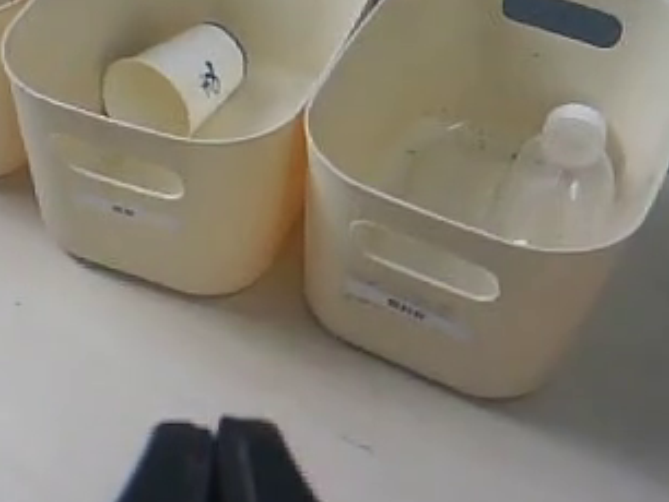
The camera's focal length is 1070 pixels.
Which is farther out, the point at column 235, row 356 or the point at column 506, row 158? The point at column 506, row 158.
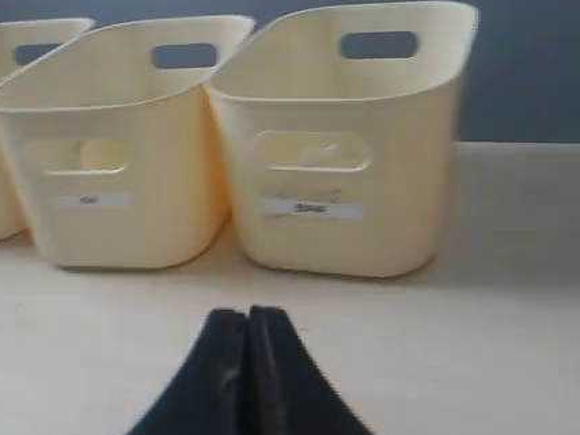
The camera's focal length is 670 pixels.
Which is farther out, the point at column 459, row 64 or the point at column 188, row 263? The point at column 188, row 263.
